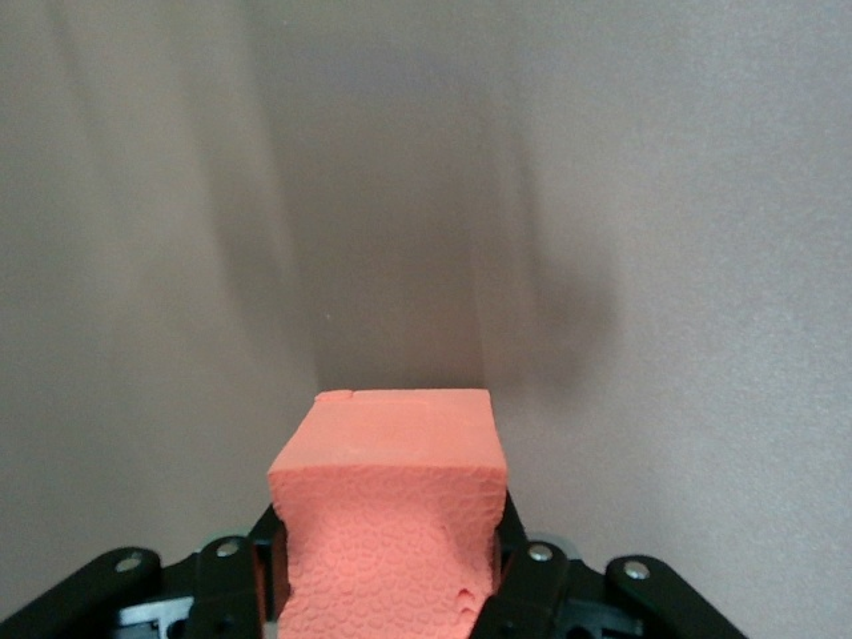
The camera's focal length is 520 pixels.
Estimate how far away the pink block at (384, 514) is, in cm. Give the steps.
Physical size: about 5.6 cm
Endpoints: (278, 514), (501, 514)
Apparent size = 501 - 278 = 223 px
Distance from the camera = focal length * physical size / apparent size = 520 * 5.6 / 223 = 13.1 cm
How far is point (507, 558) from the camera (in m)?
0.12
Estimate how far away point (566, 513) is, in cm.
18.6
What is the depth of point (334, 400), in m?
0.17
